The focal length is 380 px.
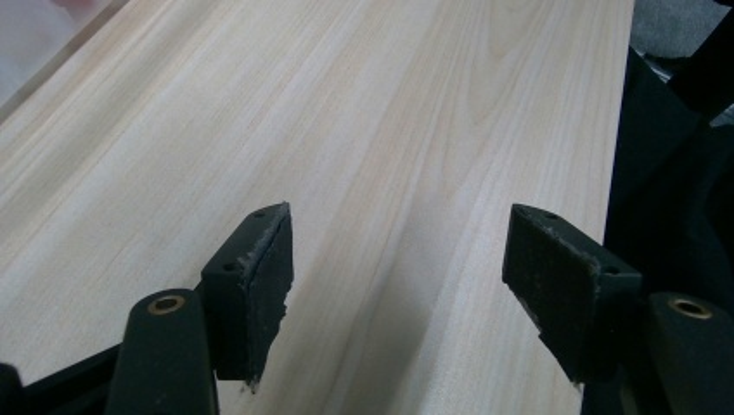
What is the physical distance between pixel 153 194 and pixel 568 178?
6.68 inches

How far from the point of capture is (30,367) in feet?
0.35

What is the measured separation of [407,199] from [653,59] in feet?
4.50

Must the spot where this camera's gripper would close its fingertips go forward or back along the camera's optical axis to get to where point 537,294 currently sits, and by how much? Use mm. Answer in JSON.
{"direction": "back", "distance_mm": 27}

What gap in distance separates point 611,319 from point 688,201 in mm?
233

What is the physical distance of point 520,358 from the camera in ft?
0.44

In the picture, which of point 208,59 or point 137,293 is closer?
point 137,293

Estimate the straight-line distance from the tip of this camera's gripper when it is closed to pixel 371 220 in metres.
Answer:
0.03

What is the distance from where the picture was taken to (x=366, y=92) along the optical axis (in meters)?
0.16

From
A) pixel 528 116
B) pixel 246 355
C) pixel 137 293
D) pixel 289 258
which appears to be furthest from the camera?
pixel 528 116

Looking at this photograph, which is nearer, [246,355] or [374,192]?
[246,355]

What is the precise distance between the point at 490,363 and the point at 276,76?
0.14 metres

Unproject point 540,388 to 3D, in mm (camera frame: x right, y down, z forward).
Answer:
(61, 64, 132)

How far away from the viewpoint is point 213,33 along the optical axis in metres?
0.16

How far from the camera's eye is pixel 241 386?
4.42 inches

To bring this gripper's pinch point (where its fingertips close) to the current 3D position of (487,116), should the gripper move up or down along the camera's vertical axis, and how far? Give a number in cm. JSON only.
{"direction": "up", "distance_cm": 4.9}

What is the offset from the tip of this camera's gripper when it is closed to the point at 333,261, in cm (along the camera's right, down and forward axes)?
(-2.2, 1.2, 2.1)

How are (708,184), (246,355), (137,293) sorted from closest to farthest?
1. (246,355)
2. (137,293)
3. (708,184)

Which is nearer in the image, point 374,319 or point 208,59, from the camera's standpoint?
point 374,319

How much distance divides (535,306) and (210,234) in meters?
0.10

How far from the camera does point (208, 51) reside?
15.7 cm

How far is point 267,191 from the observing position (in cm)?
13.9

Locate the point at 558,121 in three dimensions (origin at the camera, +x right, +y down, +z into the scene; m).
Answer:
(0.091, -0.041, 0.179)

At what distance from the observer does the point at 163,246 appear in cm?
12.5

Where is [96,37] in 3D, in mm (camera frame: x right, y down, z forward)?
(-108, -68, 149)

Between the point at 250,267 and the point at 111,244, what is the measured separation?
0.08 m

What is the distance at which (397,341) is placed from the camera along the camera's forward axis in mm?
129
